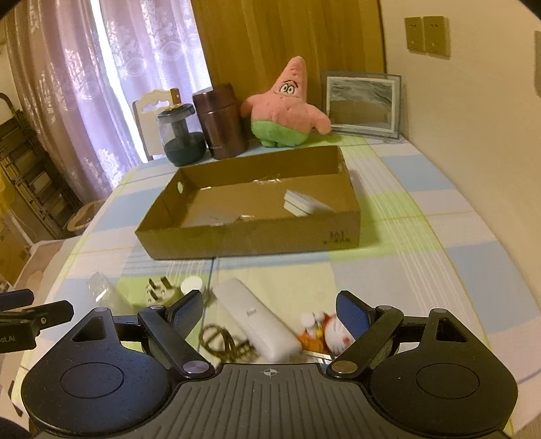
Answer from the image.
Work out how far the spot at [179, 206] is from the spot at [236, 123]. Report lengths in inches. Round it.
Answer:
11 inches.
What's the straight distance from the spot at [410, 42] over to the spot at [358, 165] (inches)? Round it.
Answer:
13 inches.
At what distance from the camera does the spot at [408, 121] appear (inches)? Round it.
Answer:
21 inches.
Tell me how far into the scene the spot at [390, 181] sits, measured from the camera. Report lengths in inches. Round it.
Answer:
17 inches.
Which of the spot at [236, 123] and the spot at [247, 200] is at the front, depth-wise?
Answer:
The spot at [247, 200].
